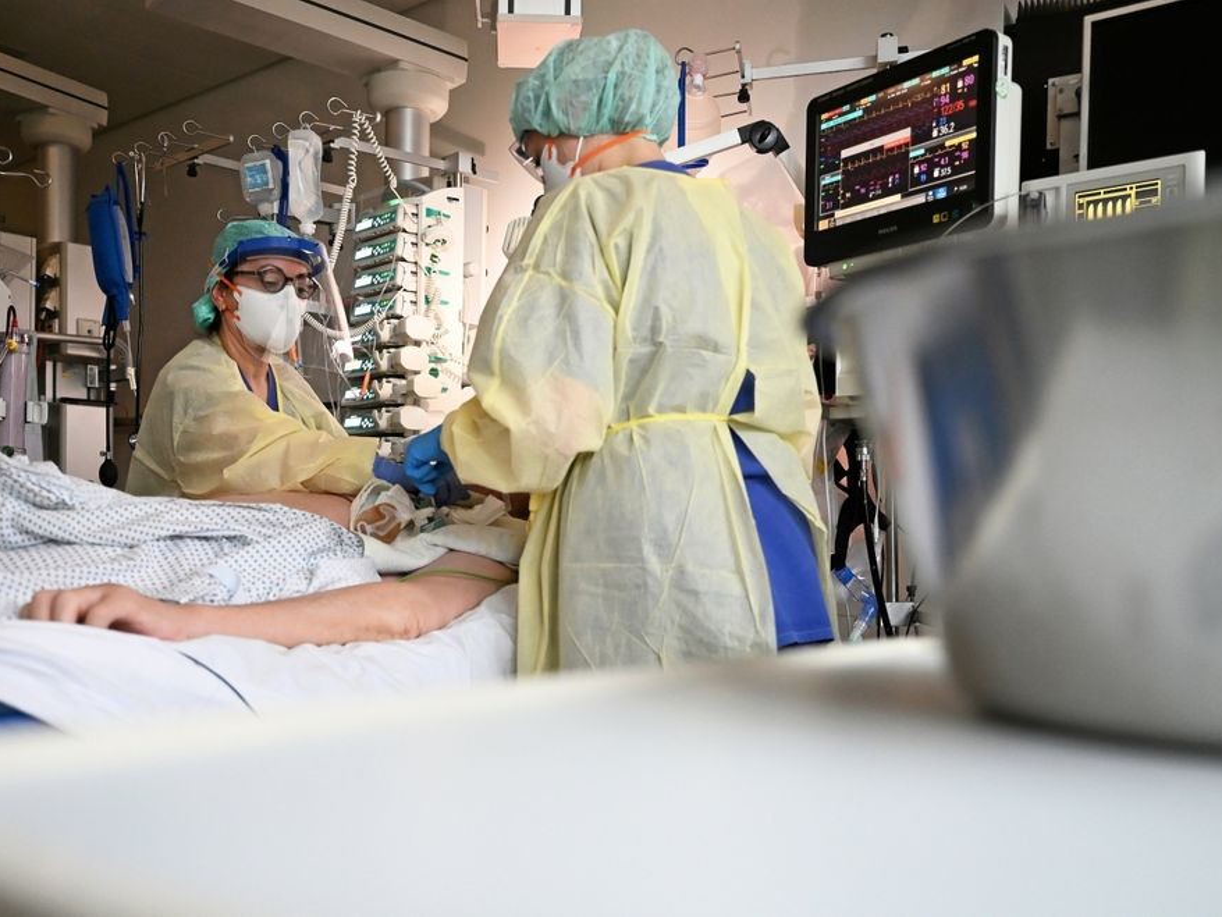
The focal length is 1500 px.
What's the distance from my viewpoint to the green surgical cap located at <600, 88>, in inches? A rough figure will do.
The green surgical cap located at <600, 88> sits about 89 in away.
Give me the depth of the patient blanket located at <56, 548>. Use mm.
The depth is 2063 mm.
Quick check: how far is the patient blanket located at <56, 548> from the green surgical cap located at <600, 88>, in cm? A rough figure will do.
About 104 cm apart.
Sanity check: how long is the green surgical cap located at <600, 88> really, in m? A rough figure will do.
around 0.25 m
